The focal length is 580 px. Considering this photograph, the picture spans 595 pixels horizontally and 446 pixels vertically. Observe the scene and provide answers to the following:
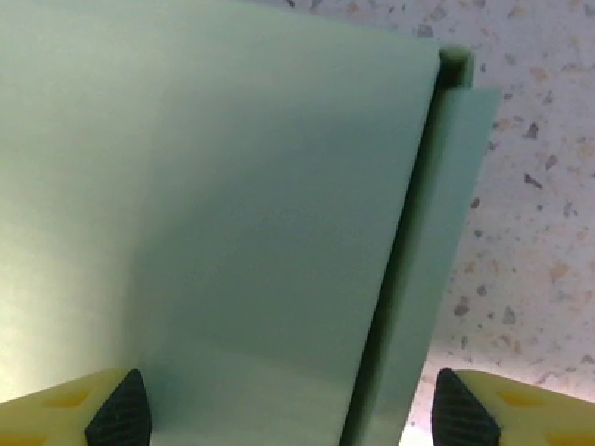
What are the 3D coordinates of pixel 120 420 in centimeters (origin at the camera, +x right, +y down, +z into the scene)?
(-2.5, 2.8, 8.2)

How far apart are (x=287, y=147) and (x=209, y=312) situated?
28 millimetres

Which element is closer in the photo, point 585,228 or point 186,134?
point 186,134

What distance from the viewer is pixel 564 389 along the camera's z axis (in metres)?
0.124

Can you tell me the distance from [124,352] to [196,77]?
4.5 centimetres

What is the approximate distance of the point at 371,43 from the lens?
8.0cm

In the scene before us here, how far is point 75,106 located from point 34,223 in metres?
0.020

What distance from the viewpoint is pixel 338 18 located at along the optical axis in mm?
119

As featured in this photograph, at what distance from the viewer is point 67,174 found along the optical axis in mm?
88

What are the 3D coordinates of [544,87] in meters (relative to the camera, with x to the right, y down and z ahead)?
(0.049, -0.027, 0.115)

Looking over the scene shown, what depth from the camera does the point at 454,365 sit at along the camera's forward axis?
0.127m

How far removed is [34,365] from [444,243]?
6.9 centimetres

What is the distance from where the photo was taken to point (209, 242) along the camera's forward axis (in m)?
0.087

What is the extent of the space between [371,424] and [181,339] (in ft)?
0.102

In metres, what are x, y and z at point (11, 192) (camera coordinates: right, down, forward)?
(-0.046, -0.005, 0.090)

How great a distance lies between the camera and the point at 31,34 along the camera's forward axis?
8.6 cm

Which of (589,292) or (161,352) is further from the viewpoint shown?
(589,292)

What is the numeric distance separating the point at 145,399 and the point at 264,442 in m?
0.021

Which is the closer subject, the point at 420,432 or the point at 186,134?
the point at 186,134

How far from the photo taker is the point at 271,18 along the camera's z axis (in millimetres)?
81

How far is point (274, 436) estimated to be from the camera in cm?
9.0
